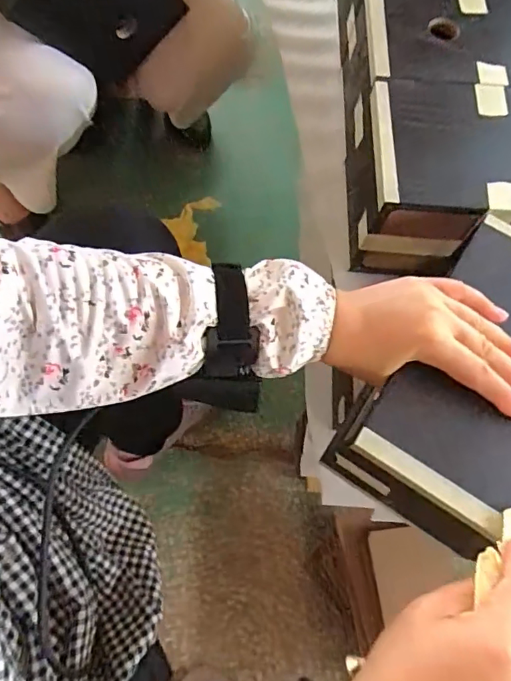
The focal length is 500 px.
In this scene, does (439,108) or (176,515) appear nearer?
(439,108)

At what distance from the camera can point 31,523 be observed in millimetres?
362

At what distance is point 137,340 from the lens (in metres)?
0.31

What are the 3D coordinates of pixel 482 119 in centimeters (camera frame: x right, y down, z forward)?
(19.3, -18.9, 43.8)

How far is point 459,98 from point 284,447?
53.7 cm

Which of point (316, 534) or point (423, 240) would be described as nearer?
point (423, 240)

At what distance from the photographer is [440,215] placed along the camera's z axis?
41.4 cm

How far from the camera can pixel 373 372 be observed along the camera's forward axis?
1.130ft

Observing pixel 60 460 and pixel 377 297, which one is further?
pixel 60 460

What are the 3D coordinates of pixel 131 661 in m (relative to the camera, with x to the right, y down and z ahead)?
(-0.097, 0.250, 0.381)

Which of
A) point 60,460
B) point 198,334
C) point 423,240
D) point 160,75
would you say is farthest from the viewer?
point 160,75

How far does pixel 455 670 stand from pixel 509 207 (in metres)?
0.33

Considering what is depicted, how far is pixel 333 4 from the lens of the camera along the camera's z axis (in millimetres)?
655

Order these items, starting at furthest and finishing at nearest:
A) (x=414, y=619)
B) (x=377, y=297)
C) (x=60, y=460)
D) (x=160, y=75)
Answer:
1. (x=160, y=75)
2. (x=60, y=460)
3. (x=377, y=297)
4. (x=414, y=619)

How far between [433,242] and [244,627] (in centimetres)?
57.9

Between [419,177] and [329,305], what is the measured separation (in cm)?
14.6

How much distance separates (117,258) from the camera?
0.31 m

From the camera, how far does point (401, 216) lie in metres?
0.41

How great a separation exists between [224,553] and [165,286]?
55.5cm

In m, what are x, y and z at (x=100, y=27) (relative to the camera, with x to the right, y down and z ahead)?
(-0.188, -0.377, 0.584)

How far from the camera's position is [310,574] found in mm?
741

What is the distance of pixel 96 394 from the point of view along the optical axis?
0.31 meters

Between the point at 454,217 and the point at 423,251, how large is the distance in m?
0.05
